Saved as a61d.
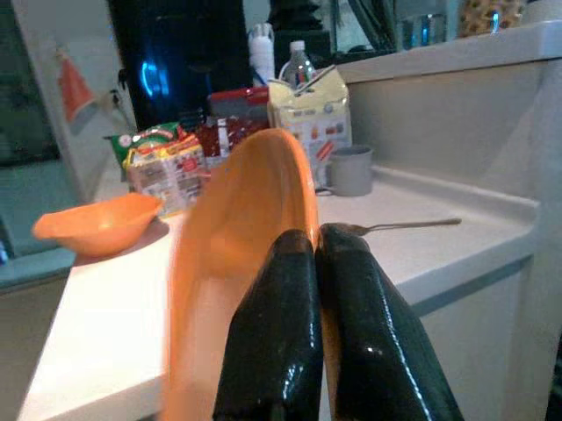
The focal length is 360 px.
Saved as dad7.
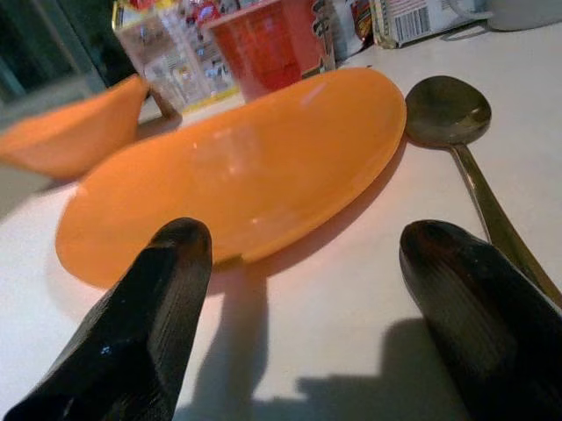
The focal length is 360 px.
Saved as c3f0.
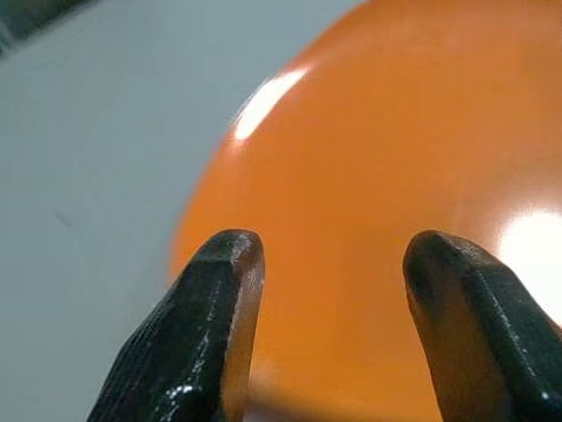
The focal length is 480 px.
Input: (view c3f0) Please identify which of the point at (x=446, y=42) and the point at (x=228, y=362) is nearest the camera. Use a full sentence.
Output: Out of the point at (x=446, y=42) and the point at (x=228, y=362), closest to the camera is the point at (x=228, y=362).
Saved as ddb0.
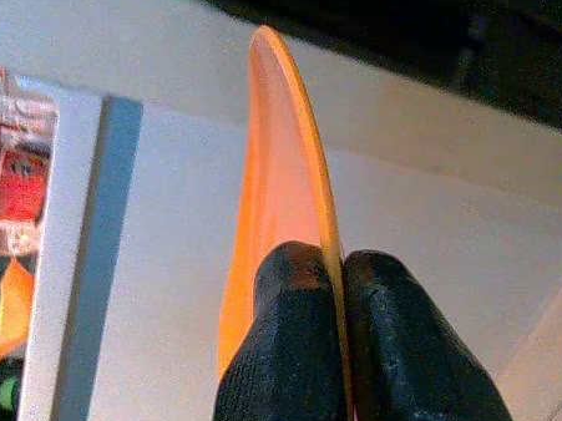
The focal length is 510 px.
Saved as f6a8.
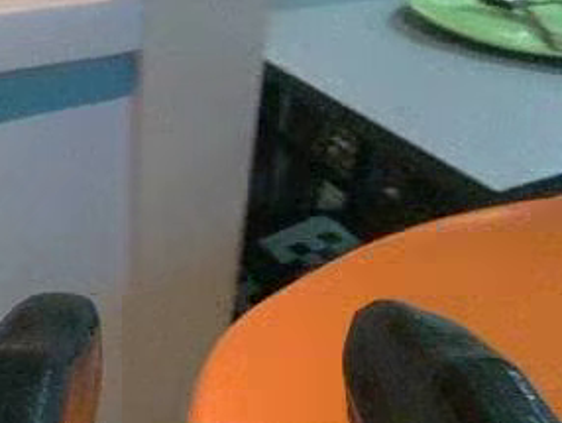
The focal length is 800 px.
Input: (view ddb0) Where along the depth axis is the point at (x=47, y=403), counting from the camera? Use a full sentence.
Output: The z-distance from the camera to the point at (x=47, y=403) is 0.610 metres.
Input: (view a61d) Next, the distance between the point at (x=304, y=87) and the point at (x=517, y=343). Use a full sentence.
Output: The Euclidean distance from the point at (x=304, y=87) to the point at (x=517, y=343) measures 0.585 metres.
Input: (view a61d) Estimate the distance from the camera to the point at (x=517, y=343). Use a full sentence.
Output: In camera coordinates, the point at (x=517, y=343) has a depth of 0.538 metres.
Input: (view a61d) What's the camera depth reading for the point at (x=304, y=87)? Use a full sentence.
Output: The camera's distance to the point at (x=304, y=87) comes out to 0.730 metres.
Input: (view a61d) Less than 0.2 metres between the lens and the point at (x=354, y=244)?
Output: Yes.
